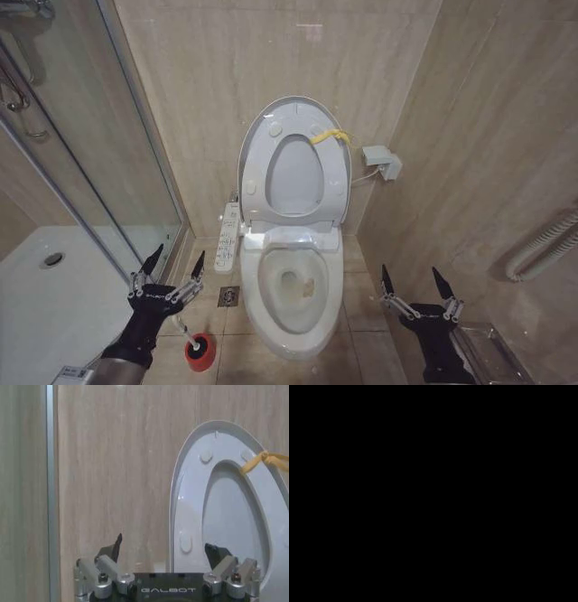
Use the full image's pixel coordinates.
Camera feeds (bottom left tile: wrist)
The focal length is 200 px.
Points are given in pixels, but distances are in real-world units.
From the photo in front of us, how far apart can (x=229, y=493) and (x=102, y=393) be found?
60.0cm

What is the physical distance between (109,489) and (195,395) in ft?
1.650

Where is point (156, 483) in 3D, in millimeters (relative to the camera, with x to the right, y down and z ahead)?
(54, -32, 879)

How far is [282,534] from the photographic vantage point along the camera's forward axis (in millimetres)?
550

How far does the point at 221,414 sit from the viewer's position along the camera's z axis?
35.66 inches

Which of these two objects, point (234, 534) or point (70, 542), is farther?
point (70, 542)

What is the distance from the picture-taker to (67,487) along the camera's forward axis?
84.4 centimetres

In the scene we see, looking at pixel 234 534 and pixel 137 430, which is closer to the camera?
pixel 234 534

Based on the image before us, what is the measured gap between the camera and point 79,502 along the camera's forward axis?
33.45 inches

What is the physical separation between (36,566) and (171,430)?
2.233ft

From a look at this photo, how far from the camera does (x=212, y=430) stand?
0.666 meters

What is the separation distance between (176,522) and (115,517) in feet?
1.214

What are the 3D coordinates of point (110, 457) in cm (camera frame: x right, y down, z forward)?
(-14.6, -11.6, 86.1)

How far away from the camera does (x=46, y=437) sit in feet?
2.427

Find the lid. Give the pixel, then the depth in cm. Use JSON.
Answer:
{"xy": [190, 492], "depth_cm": 58.8}

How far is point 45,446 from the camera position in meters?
0.741

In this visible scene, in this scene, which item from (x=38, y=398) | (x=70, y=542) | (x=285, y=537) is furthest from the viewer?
(x=70, y=542)

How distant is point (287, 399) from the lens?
0.932 metres
